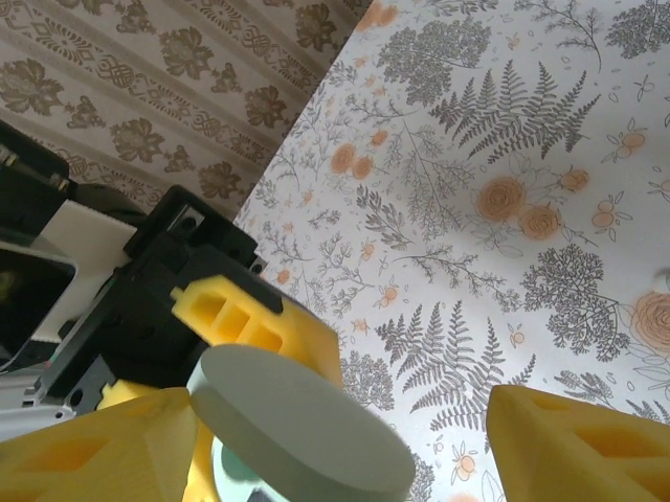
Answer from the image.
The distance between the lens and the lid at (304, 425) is 9.2 cm.
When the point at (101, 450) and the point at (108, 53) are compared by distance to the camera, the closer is the point at (101, 450).
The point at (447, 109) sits 41.4 cm from the camera.
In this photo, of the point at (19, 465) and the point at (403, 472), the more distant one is the point at (403, 472).
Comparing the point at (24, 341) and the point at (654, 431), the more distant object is the point at (24, 341).
